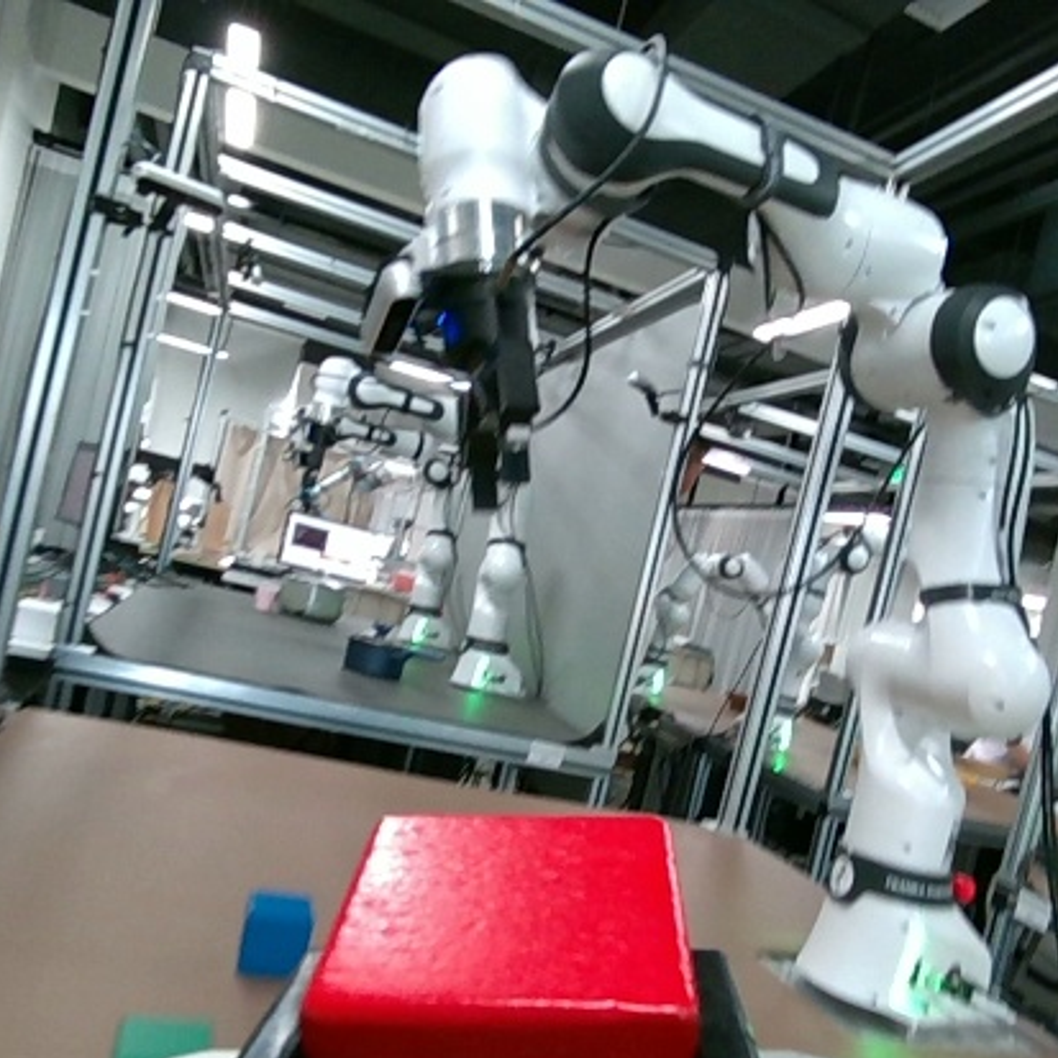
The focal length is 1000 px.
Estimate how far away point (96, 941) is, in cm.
73.7
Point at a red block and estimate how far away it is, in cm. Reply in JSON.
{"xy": [500, 1010], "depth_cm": 13.1}
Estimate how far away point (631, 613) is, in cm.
228.8
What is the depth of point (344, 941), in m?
0.141
